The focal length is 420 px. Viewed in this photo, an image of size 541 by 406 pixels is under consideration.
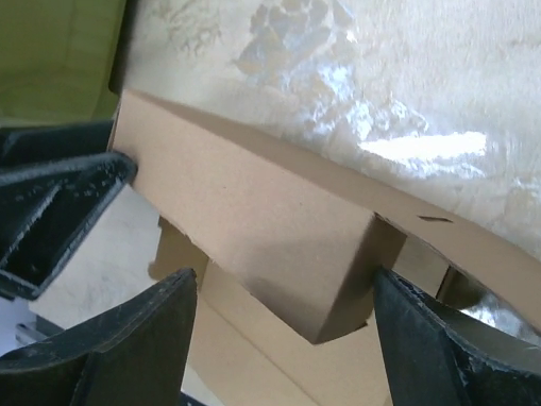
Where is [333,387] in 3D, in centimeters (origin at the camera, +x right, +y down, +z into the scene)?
(3.7, 11.0, 24.2)

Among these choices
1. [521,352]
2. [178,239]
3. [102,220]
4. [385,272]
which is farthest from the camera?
[102,220]

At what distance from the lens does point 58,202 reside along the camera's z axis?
8.27 inches

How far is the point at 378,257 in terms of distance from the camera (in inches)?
5.57

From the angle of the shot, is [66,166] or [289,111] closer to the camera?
[66,166]

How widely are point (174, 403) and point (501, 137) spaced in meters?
0.171

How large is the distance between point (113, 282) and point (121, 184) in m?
0.265

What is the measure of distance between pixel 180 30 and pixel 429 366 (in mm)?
346

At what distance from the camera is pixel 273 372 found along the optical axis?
275 mm

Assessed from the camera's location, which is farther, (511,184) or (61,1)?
(61,1)

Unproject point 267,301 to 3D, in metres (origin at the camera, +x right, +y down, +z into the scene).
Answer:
(-0.001, 0.036, 0.153)

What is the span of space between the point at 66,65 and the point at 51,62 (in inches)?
0.49

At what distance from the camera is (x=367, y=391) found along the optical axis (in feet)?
0.740

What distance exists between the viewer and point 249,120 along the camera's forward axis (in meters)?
0.300

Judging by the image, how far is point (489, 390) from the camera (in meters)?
0.061

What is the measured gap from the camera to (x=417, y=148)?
212 mm

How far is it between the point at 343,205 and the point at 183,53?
0.273 m

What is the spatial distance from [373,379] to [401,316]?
0.133 metres

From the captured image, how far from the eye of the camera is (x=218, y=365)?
31.1 centimetres

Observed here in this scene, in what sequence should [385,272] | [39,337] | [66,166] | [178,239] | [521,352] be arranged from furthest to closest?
[39,337]
[178,239]
[66,166]
[385,272]
[521,352]

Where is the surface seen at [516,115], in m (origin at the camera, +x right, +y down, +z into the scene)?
(0.108, -0.038, 0.180)

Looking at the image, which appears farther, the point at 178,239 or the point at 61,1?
the point at 61,1

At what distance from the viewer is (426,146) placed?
8.20 inches
